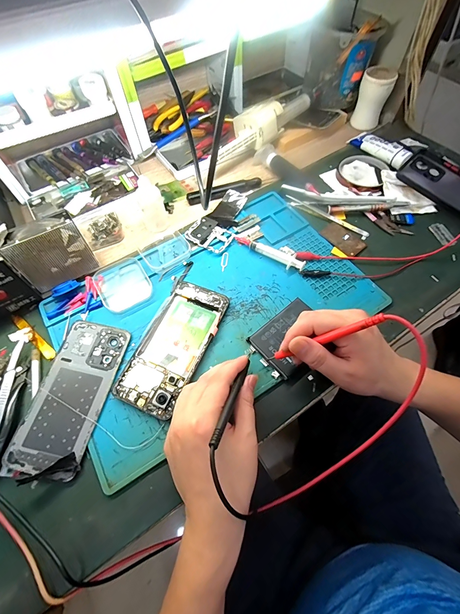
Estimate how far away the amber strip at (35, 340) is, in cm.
34.9
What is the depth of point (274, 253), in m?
0.387
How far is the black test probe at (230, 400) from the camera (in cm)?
26.2
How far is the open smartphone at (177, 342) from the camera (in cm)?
33.4
